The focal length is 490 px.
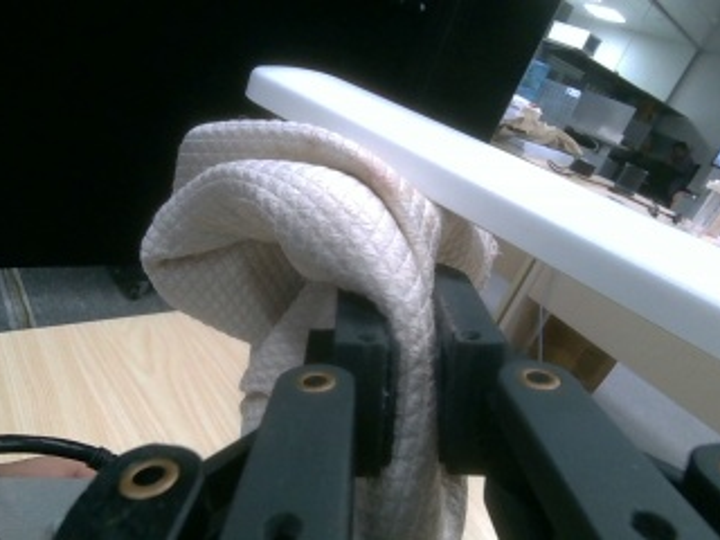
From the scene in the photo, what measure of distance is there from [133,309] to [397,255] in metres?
1.587

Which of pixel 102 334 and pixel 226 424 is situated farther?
pixel 102 334

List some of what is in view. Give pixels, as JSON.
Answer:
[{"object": "cream waffle cloth", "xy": [307, 226]}]

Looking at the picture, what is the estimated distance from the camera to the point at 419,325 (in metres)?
0.081

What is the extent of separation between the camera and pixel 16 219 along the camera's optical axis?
114.7cm

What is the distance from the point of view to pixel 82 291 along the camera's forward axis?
1.481 m

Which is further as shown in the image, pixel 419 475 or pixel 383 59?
pixel 383 59

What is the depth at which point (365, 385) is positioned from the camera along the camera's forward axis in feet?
0.242

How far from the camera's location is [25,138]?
1.063 metres

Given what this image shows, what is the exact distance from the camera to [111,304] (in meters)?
1.481

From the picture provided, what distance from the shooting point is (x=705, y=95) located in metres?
3.919

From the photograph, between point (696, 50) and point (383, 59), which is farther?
point (696, 50)

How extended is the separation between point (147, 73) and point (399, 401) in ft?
4.143

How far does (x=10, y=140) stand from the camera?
1049mm

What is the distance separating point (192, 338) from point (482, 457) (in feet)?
1.467

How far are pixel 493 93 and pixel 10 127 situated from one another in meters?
1.389

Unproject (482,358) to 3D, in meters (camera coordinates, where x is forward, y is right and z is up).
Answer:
(0.074, 0.018, -0.013)

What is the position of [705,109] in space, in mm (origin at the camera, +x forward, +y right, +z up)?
(3934, 2778, 1294)
